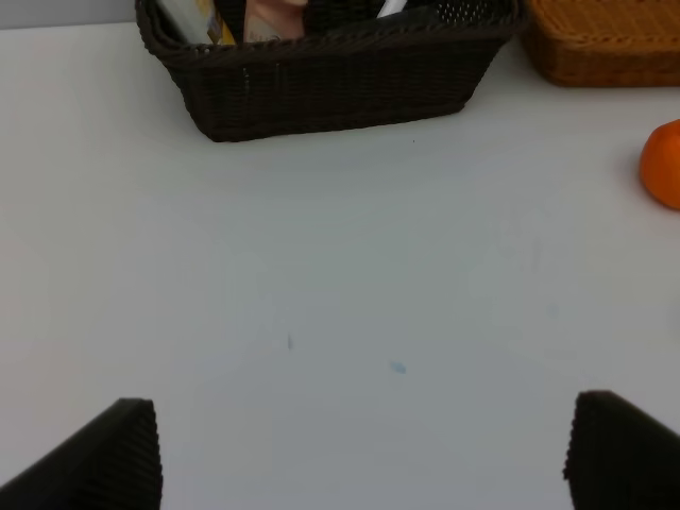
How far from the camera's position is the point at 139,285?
0.352 meters

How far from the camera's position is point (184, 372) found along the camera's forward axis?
320mm

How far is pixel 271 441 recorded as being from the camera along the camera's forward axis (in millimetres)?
299

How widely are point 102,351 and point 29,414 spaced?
0.043m

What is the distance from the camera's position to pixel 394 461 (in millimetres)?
297

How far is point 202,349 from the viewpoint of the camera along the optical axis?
329mm

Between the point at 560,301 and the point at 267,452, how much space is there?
18.2cm

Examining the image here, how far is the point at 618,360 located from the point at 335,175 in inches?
7.81

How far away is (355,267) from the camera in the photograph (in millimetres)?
370

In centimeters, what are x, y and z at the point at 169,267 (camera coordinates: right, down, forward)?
(-9.4, 0.9, 36.2)

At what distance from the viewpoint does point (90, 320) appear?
336 millimetres

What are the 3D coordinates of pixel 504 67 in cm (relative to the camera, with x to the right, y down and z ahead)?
(13.0, -14.4, 51.1)

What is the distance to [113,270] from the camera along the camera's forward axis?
35.8cm

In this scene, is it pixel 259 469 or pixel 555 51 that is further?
pixel 555 51

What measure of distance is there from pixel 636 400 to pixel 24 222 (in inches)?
13.60

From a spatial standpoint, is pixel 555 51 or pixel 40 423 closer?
pixel 40 423

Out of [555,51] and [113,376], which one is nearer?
[113,376]

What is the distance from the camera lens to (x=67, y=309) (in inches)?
13.35

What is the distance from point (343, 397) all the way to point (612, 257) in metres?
0.188

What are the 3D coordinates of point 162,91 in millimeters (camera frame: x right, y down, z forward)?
(-125, -113, 463)

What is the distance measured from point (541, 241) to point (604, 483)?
1.016ft
